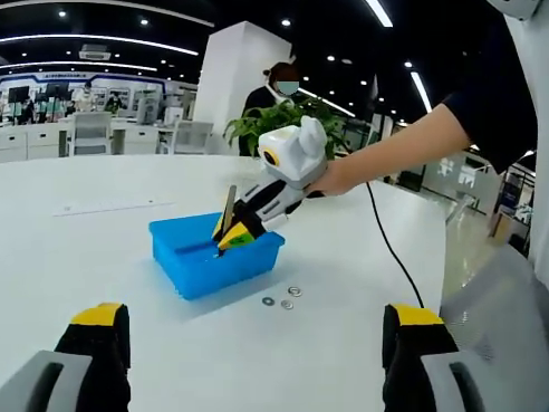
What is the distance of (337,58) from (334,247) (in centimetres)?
451.2

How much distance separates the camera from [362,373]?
0.189 meters

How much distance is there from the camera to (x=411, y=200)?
1.271 meters

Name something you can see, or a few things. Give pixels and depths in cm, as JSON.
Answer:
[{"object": "potted plant", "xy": [282, 117], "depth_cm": 73.2}]

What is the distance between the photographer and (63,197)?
379mm

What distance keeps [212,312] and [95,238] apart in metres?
0.235

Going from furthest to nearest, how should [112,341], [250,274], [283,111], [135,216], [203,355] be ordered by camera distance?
1. [283,111]
2. [135,216]
3. [250,274]
4. [203,355]
5. [112,341]

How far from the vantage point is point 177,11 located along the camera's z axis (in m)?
2.651

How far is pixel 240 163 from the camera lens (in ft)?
3.846

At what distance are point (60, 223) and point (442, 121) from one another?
2.084 ft

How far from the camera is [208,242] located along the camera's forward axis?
378 millimetres

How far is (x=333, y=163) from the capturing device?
319mm

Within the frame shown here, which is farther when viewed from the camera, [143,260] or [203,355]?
[143,260]

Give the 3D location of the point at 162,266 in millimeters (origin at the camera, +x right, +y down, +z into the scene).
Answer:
(-148, 81, 281)

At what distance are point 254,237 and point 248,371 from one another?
0.168 meters

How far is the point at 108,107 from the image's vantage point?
14.364 ft

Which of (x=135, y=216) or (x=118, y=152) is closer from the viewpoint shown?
(x=135, y=216)

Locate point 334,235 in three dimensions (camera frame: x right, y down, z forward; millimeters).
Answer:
(140, 68, 538)
